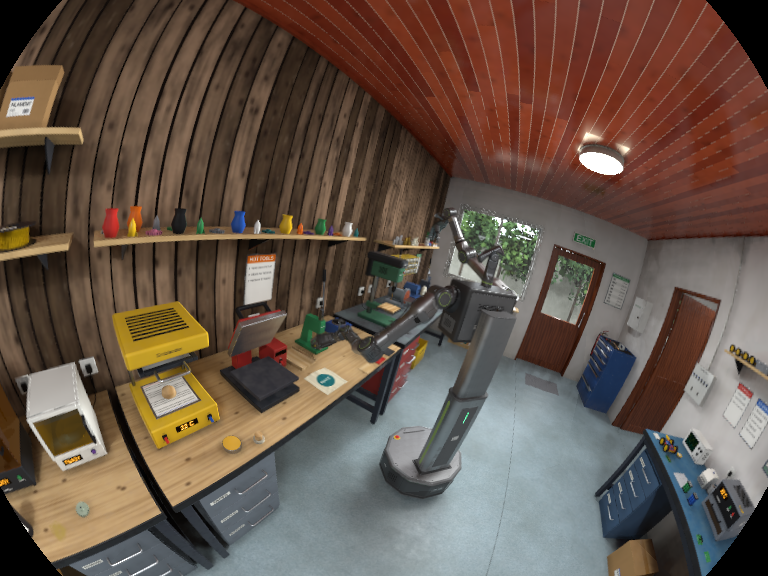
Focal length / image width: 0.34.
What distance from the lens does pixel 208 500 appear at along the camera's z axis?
23.74 inches

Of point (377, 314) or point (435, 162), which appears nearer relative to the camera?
point (377, 314)

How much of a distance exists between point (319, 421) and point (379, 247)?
1771 mm

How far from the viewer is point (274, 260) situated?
4.937 ft

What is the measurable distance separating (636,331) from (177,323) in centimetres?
494.0

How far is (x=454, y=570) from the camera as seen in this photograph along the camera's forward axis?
84.9 cm

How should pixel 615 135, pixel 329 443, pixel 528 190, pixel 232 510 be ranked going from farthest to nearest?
pixel 528 190 → pixel 329 443 → pixel 615 135 → pixel 232 510

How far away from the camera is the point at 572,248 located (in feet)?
11.105

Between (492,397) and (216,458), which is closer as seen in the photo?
(216,458)

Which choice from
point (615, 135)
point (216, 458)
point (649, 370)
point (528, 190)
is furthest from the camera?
point (528, 190)

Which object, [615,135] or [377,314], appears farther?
[377,314]

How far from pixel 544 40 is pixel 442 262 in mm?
3906

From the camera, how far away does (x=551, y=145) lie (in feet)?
5.437

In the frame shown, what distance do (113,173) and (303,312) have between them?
5.203ft

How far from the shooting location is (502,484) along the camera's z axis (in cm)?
156.8

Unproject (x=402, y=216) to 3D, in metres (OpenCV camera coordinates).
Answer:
(0.215, -0.831, 2.946)

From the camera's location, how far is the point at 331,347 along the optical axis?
172.2cm

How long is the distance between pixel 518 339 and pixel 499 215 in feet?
6.939

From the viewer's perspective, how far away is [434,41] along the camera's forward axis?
89.6 centimetres

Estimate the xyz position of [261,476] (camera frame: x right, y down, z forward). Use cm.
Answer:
(-56.6, 87.1, 88.9)

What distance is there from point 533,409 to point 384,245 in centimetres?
272.8

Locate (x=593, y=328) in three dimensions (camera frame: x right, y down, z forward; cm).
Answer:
(350.3, 67.7, 333.4)

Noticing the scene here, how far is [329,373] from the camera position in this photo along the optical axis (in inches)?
56.27
